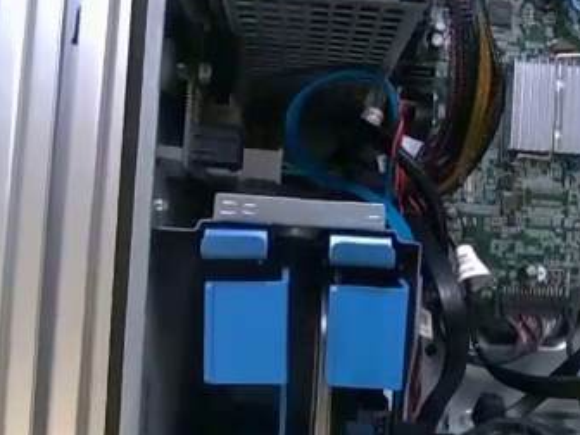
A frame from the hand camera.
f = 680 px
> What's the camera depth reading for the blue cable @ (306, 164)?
The depth is 238 millimetres.
